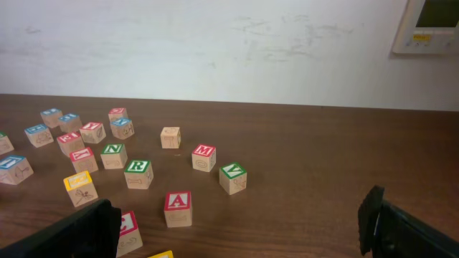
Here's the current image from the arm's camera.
Prompt: Is the block at [177, 206] on the left or right of the gripper as seen in the photo?
Response: left

Prompt: If the end effector travels 9 centimeters straight along where it's pointed, does it stop short of the cube at [16, 170]?
Response: yes

Prompt: Would moving the gripper 6 centimeters in its pointing direction leave it still before the block at [177, 206]?
Response: yes

